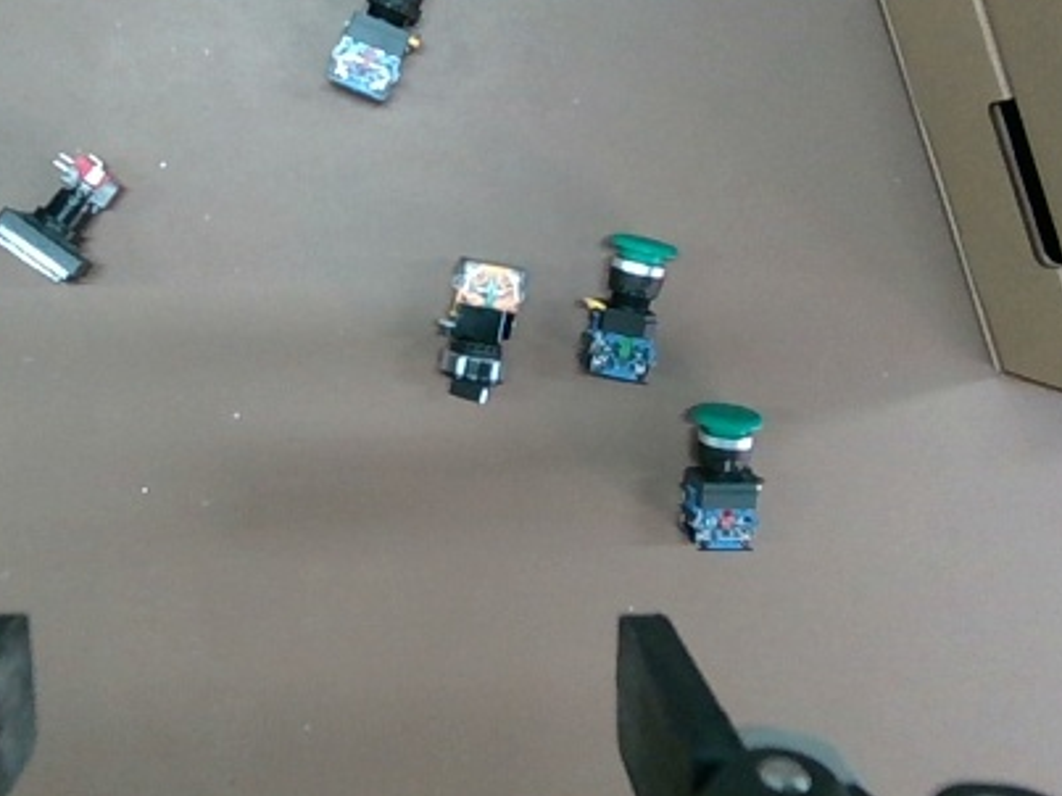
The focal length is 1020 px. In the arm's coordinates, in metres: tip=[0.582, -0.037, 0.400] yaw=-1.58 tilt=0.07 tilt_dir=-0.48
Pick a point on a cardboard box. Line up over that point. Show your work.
Cardboard box: at (1058, 43)
Where the gripper would land: (340, 326)
Offset right in the picture: about 0.317 m
Offset up in the picture: about 0.136 m
Picture right, in the arm's axes = (cos(yaw), sin(yaw)) = (cos(-1.58), sin(-1.58)) = (-0.009, -1.000)
Picture up, in the arm's axes = (-sin(yaw), cos(yaw)) = (1.000, -0.009)
Move = offset right * picture right + offset up * picture up = 0.317 * (-0.009, -1.000) + 0.136 * (1.000, -0.009) = (0.133, -0.318) m
New position = tip + move = (0.582, -0.037) + (0.133, -0.318) = (0.715, -0.355) m
Length of the move = sqrt(0.133^2 + (-0.318)^2) = 0.345 m
Already lined up (within 0.02 m)? 0.345 >= 0.02, so no
